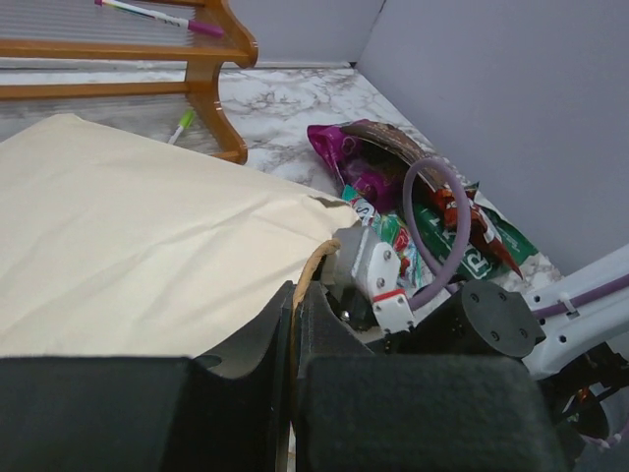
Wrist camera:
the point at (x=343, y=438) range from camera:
2.9 centimetres.
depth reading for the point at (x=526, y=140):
76.7 centimetres.
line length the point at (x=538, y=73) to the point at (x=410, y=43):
30.2 centimetres.
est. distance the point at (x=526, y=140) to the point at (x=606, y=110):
13.7 centimetres.
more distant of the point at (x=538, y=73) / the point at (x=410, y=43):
The point at (x=410, y=43).
